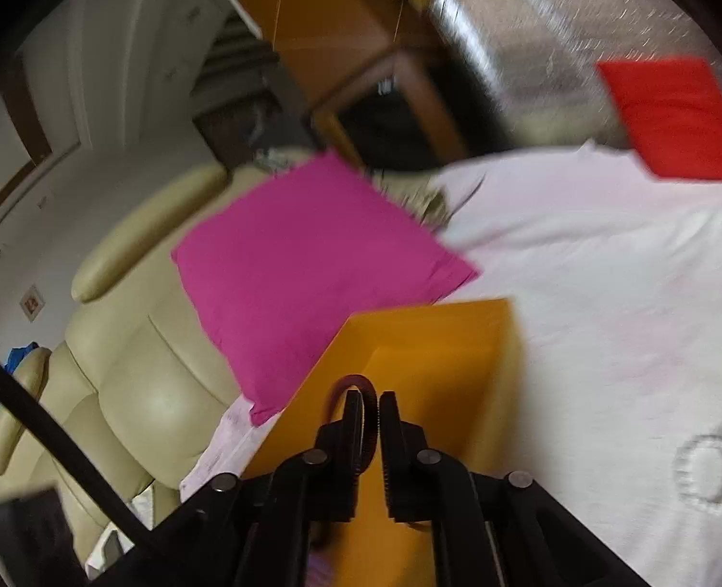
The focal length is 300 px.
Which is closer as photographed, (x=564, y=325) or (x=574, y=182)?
(x=564, y=325)

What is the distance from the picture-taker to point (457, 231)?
493 mm

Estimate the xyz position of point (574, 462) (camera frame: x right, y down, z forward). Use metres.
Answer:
(0.148, 0.112, 0.139)

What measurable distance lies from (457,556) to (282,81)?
573.4cm

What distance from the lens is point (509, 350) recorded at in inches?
7.73

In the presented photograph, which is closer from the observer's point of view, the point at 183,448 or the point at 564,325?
the point at 564,325

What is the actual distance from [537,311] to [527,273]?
0.286 feet

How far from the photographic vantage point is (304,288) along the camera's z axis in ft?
1.241

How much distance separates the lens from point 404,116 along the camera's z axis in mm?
721

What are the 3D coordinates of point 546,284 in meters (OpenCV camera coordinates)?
(0.220, -0.015, 0.303)

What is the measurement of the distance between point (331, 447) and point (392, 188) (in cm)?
69.4

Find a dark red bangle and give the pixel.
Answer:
(369, 419)

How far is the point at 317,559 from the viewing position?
165 millimetres

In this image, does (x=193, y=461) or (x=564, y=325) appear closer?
(x=564, y=325)

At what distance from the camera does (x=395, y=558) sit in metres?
0.145

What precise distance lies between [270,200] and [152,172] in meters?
4.068

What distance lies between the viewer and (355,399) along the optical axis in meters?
0.112

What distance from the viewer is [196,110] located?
3.311 metres
